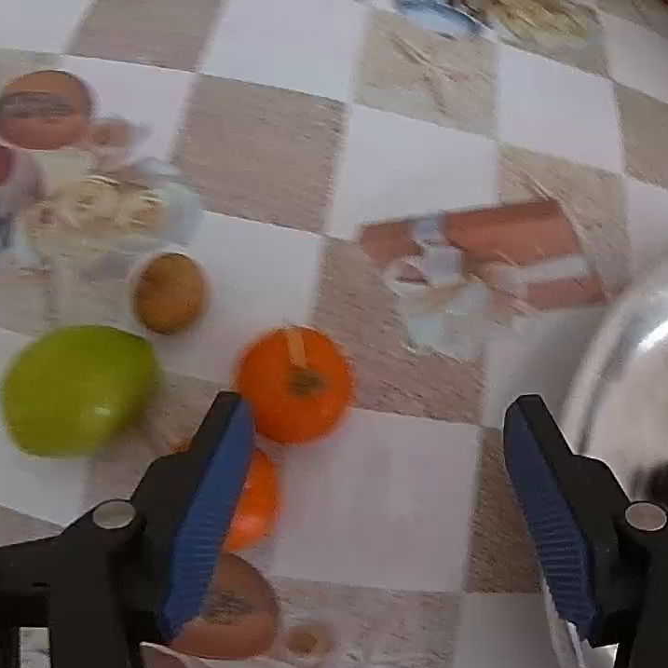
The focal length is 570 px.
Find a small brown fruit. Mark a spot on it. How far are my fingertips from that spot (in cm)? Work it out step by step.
Where the fingertips would meet: at (371, 402), depth: about 13.1 cm
Small brown fruit: at (169, 292), depth: about 17.2 cm
Ahead = object depth - fingertip depth = 17.2 - 13.1 = 4.1 cm
Right of the fingertips: about -6.4 cm
Down from the fingertips: about -2.3 cm
Distance = sqrt(ahead^2 + right^2 + down^2) = sqrt(4.1^2 + (-6.4)^2 + (-2.3)^2) = 7.9 cm
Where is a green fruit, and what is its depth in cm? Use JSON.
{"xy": [78, 390], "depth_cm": 14.5}
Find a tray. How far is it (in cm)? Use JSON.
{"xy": [652, 334], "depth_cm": 21.6}
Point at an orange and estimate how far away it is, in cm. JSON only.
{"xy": [296, 385], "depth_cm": 16.1}
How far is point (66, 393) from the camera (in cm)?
14.3
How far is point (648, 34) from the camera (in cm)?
30.9
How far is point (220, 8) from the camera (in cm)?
24.3
